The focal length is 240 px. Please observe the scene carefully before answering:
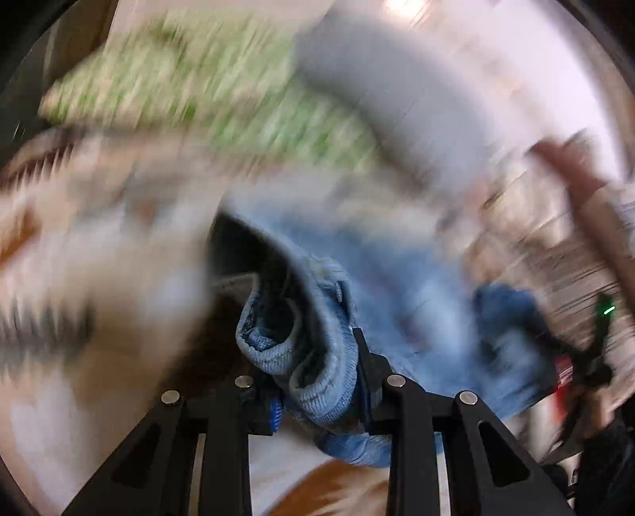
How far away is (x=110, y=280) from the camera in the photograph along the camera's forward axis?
5.26 inches

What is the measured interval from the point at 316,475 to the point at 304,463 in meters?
0.013

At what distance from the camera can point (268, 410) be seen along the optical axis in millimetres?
71

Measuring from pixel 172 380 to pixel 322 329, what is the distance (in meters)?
0.106

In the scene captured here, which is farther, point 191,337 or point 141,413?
point 191,337

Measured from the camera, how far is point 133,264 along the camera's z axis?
151 mm

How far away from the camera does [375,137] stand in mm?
434

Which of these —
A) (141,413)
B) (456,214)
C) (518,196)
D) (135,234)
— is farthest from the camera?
(518,196)

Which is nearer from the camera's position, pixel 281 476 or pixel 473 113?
pixel 281 476

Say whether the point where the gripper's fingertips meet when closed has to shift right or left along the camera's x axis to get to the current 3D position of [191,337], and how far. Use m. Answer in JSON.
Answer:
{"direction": "left", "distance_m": 0.082}

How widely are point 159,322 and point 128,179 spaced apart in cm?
18.5

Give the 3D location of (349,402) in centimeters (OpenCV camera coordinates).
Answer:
(1.2, 4.6, 7.8)

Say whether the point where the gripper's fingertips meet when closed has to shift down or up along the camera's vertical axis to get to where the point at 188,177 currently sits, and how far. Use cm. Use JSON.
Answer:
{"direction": "up", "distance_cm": 14.5}

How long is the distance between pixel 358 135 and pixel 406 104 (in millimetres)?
130

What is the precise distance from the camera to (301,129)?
0.359m

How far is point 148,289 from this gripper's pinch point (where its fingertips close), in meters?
0.124

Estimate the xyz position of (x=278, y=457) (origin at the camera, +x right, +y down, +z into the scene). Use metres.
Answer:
(-0.023, 0.114, 0.117)

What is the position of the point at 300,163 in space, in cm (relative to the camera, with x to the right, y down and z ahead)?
(-2.4, -16.5, 34.5)

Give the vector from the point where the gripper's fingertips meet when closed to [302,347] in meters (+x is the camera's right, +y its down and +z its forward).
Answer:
(-0.005, -0.007, -0.043)

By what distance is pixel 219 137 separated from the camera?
289mm

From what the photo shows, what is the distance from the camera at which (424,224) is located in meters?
0.381

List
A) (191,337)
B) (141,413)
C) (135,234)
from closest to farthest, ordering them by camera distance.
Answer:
(141,413) < (191,337) < (135,234)

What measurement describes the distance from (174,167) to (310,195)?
17.8 cm

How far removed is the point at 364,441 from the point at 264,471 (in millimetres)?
67

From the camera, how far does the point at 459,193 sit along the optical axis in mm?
452

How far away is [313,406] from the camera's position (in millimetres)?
72
